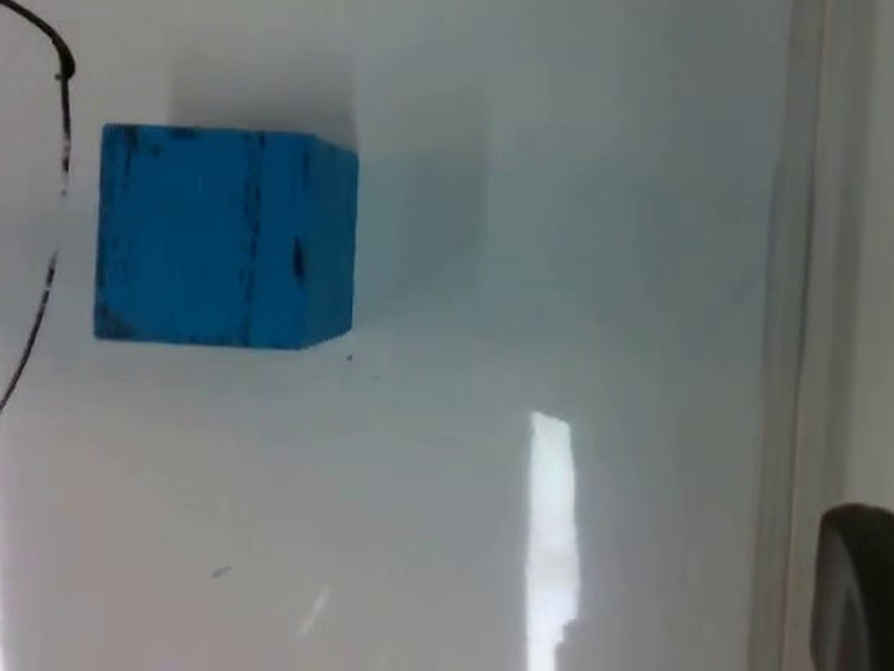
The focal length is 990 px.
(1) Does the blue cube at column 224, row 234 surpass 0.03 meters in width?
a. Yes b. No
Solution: a.
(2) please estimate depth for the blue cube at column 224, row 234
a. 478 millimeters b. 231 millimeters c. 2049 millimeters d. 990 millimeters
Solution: b.
